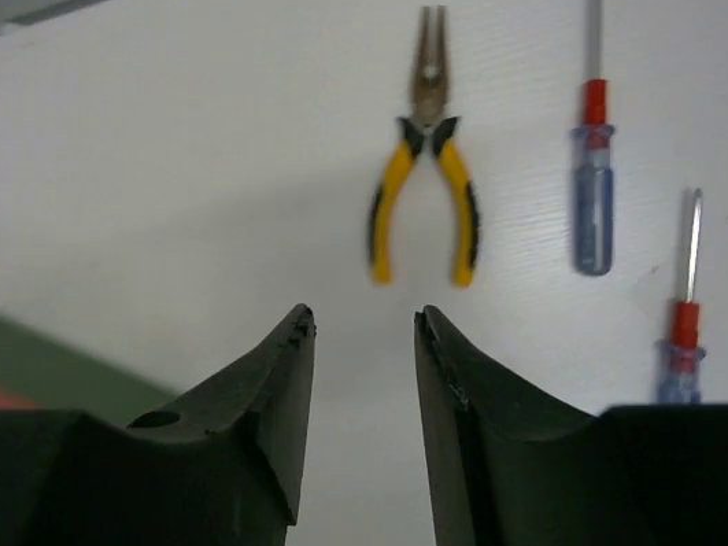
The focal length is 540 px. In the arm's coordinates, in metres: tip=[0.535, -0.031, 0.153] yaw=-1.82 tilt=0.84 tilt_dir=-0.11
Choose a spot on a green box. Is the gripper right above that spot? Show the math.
Green box: pixel (21, 343)
Where the gripper would land: (408, 267)
Offset right in the picture: about -0.251 m
Offset up in the picture: about -0.052 m
Picture right, in the arm's axes = (cos(yaw), sin(yaw)) = (cos(-1.82), sin(-1.82)) = (-0.247, -0.969)
Picture up, in the arm's axes = (-sin(yaw), cos(yaw)) = (0.969, -0.247)
Move = offset right * picture right + offset up * picture up = -0.251 * (-0.247, -0.969) + (-0.052) * (0.969, -0.247) = (0.012, 0.256) m
Target = tip + move = (0.535, -0.031) + (0.012, 0.256) = (0.547, 0.225) m
Distance to move = sqrt(0.012^2 + 0.256^2) = 0.256 m
Lined up (within 0.02 m)? 0.256 >= 0.02, so no
